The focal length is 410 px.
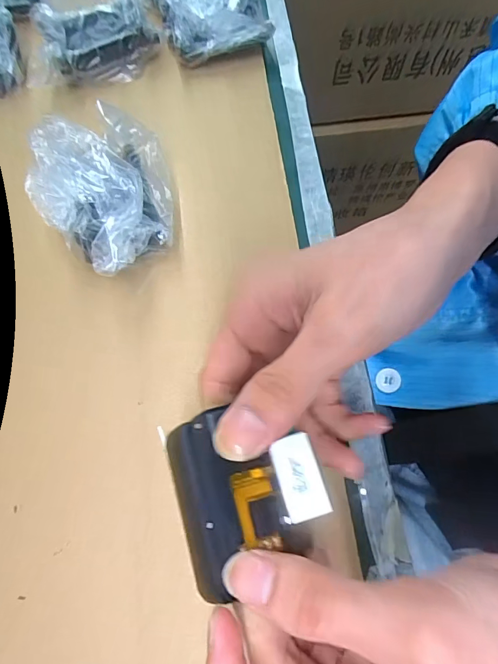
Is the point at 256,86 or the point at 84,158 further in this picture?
the point at 256,86

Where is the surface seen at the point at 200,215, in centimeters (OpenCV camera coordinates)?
(-3.2, -7.6, 27.0)

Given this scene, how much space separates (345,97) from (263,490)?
19.19 inches

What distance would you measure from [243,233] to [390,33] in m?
0.322

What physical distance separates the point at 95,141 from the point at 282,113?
5.58 inches

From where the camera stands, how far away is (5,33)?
0.901 ft

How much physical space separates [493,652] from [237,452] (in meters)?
0.090

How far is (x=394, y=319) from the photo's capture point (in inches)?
5.95

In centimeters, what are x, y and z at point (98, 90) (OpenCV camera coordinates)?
(-10.7, -17.2, 29.5)

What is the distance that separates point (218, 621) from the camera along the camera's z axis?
0.136 m

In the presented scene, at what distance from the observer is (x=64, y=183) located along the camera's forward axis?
224 mm

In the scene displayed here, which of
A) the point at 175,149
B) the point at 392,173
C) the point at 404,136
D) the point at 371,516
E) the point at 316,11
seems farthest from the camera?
the point at 392,173

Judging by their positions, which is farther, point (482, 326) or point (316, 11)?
point (316, 11)

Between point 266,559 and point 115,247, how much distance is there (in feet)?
0.514

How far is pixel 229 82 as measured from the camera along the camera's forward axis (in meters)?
0.305

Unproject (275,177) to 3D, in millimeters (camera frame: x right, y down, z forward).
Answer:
(18, -105, 282)

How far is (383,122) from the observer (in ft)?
1.734

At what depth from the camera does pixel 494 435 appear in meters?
0.280

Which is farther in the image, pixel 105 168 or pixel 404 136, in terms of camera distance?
pixel 404 136

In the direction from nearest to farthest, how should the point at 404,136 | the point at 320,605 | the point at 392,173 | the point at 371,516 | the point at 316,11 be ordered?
the point at 320,605
the point at 371,516
the point at 316,11
the point at 404,136
the point at 392,173

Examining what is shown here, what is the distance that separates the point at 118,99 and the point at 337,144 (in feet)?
1.118

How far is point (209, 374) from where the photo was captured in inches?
7.38

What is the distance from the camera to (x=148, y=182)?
250 mm
